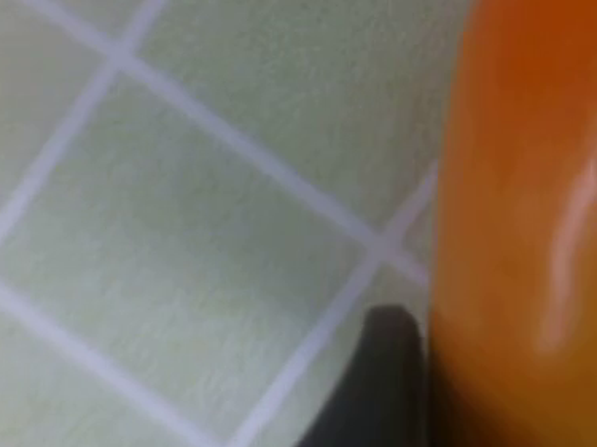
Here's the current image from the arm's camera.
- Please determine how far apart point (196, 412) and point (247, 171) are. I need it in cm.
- Approx. 3.8cm
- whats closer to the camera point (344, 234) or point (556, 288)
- Point (556, 288)
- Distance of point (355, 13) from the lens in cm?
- Approx. 13.9cm
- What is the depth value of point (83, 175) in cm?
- Approx. 14.6cm
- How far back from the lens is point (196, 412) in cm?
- Approx. 14.8cm
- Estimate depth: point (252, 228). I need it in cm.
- Approx. 14.3cm
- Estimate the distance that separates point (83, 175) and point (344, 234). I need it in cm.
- Approx. 4.0cm
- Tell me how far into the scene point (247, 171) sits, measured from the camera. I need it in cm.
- Approx. 14.3cm
